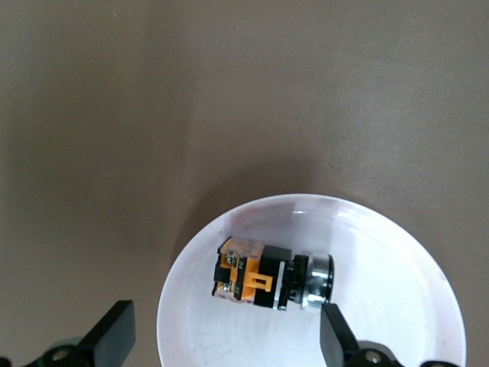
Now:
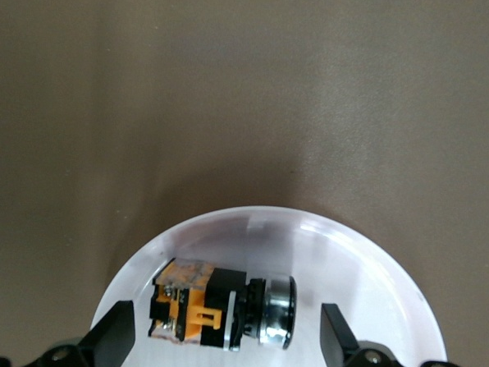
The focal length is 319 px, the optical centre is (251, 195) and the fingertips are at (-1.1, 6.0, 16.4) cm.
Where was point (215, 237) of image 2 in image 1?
[266, 220]
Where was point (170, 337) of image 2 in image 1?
[229, 297]
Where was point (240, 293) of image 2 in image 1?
[288, 263]
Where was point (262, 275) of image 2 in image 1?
[305, 252]
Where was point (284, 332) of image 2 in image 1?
[322, 299]
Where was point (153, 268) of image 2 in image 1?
[212, 244]
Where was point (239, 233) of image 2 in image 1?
[286, 217]
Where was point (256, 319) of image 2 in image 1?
[300, 286]
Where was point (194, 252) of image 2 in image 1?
[248, 232]
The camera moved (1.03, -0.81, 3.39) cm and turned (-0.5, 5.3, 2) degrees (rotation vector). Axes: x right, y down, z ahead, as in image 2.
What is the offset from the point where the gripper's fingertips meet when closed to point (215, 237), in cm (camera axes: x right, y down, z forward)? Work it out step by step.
In image 1: (266, 220)
Lens distortion: small
Corrected for the turn = (266, 220) rotated by (0.5, -5.3, -2) degrees = (237, 217)
Parallax in x = 237 - 215 = 22 px
Pixels from centre = 237 - 251 = -14 px
Depth = (focal length * move right - pixels from centre * move ahead) / parallax = (319 * 1.03 - (-14) * 3.39) / 22 = (328.57 - (-47.46)) / 22 = 376.03 / 22 = 17.1 cm
Right of the camera = (x - centre x) * depth / focal length = (215 - 251) * 17.1 / 319 = -1.9 cm
Down from the camera = (y - centre y) * depth / focal length = (237 - 195) * 17.1 / 319 = 2.3 cm
Offset = (right, down, depth) - fingertips = (-1.9, 2.3, 17.1) - (-1.1, 6.0, 16.4) = (-0.8, -3.7, 0.7) cm
Would closing now pinch that exact spot? no
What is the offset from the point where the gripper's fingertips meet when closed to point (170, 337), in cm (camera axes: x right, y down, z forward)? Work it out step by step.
In image 1: (229, 297)
Lens distortion: small
Corrected for the turn = (229, 297) rotated by (0.5, -5.3, -2) degrees = (203, 296)
Parallax in y = 296 - 337 = -41 px
Pixels from centre = 296 - 195 = 101 px
Depth = (focal length * move down - pixels from centre * move ahead) / parallax = (319 * (-0.81) - 101 * 3.39) / (-41) = (-258.39 - 342.39) / (-41) = -600.78 / (-41) = 14.7 cm
Right of the camera = (x - centre x) * depth / focal length = (170 - 251) * 14.7 / 319 = -3.7 cm
Down from the camera = (y - centre y) * depth / focal length = (337 - 195) * 14.7 / 319 = 6.5 cm
Offset = (right, down, depth) - fingertips = (-3.7, 6.5, 14.7) - (-1.1, 6.0, 16.4) = (-2.6, 0.5, -1.7) cm
Would closing now pinch that exact spot? maybe
